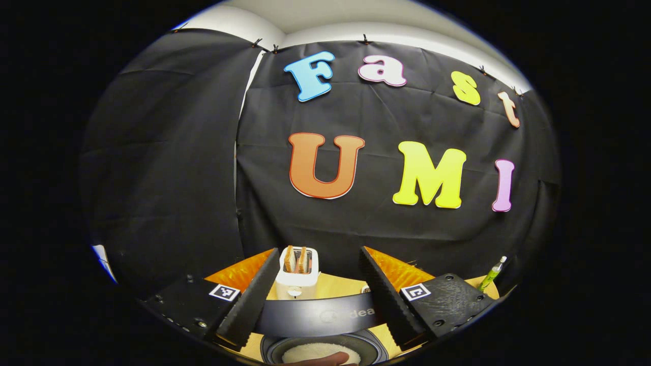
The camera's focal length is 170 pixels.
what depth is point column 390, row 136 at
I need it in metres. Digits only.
0.613
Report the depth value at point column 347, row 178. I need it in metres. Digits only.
0.650
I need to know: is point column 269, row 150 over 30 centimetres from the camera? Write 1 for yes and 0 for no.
1
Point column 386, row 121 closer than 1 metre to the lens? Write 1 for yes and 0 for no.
1
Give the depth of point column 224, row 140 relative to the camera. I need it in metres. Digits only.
0.618
